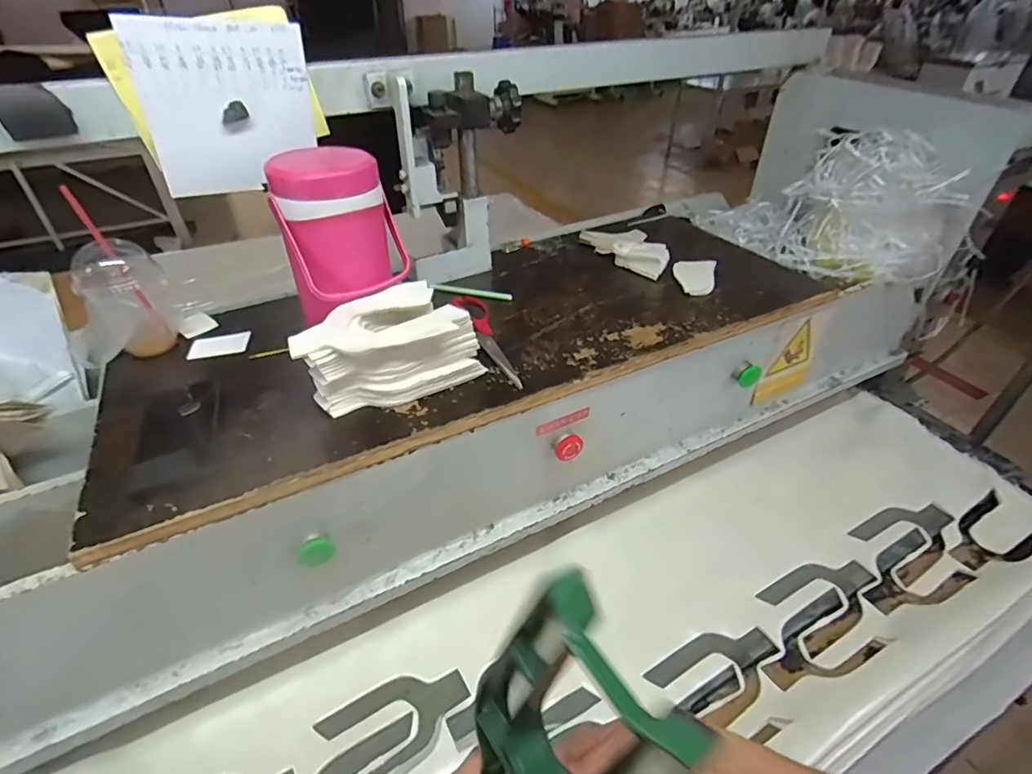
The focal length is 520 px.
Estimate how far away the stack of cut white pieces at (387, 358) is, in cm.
61.4
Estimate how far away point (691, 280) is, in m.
0.810
